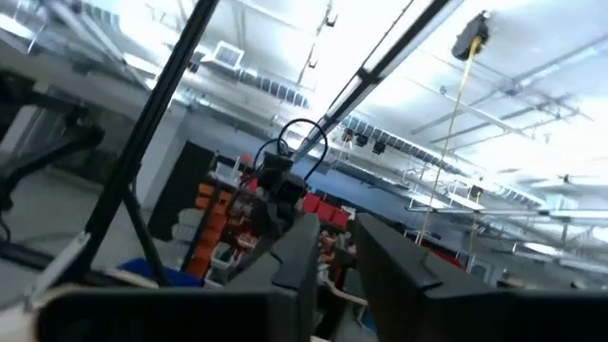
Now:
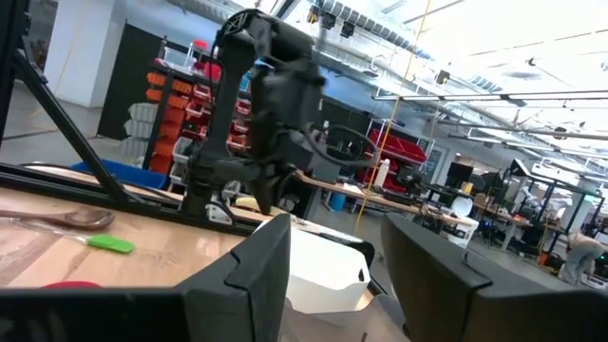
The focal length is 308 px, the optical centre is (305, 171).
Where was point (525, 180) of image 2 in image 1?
hidden
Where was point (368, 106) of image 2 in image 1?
[401, 217]
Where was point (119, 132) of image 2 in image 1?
[165, 234]
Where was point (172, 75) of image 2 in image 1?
[219, 186]
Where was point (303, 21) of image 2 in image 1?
[338, 139]
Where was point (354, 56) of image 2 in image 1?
[386, 170]
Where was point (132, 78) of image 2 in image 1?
[185, 187]
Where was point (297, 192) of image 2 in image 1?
[326, 306]
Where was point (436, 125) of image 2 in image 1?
[475, 239]
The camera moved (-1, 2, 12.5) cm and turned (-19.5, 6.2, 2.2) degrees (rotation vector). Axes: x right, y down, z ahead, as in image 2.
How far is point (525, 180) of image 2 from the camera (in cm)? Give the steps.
In image 1: hidden, so can't triangulate
Estimated depth ~ 491.5 cm
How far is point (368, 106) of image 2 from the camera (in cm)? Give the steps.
In image 1: (401, 217)
Lens distortion: small
Corrected for the turn = (401, 217) rotated by (19.5, -6.2, -2.2) degrees = (366, 108)
Disparity in x = 366 - 368 = -2 px, too small to triangulate
Estimated depth ~ 529.7 cm
